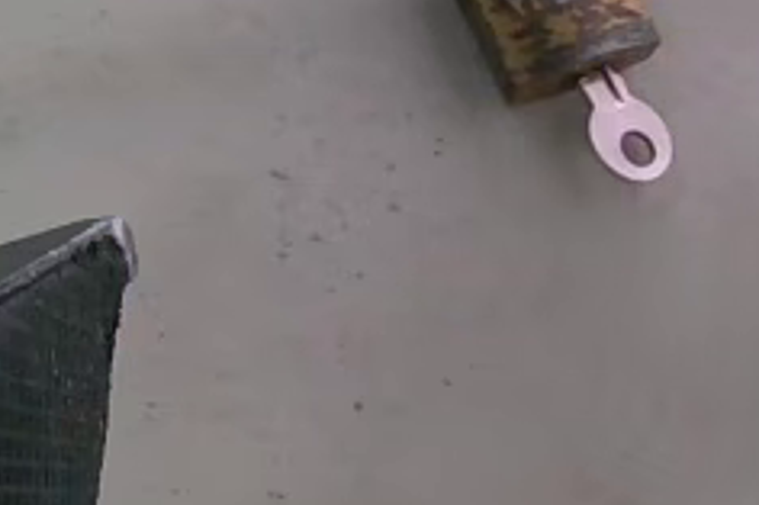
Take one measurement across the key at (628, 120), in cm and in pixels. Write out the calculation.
Physical size ≈ 1.5 cm
Opposite edges: (623, 77), (636, 183)
Apparent size = √((636 − 623)² + (183 − 77)²) = 107 px
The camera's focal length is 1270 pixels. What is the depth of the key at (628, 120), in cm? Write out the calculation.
Distance = focal length × physical size ÷ apparent size = 1270 × 1.5 ÷ 107 = 17.8 cm
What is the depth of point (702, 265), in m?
0.17
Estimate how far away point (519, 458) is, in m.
0.16
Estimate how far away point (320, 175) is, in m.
0.17
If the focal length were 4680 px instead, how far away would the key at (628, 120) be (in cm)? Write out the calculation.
Distance = focal length × physical size ÷ apparent size = 4680 × 1.5 ÷ 107 = 65.6 cm
